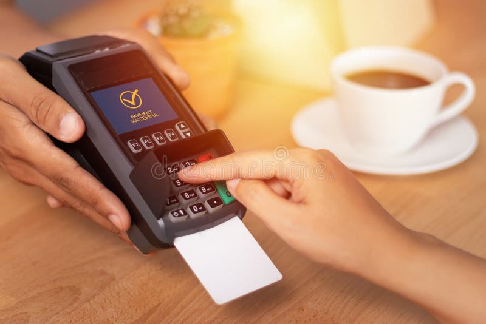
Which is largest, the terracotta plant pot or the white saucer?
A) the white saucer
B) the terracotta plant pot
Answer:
A
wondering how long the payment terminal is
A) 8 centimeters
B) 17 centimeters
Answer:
B
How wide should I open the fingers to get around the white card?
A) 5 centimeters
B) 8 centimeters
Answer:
A
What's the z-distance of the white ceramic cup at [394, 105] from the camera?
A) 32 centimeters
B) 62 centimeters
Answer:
B
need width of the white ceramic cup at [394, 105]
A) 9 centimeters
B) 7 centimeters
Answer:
A
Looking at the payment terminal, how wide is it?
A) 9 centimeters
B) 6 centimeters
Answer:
A
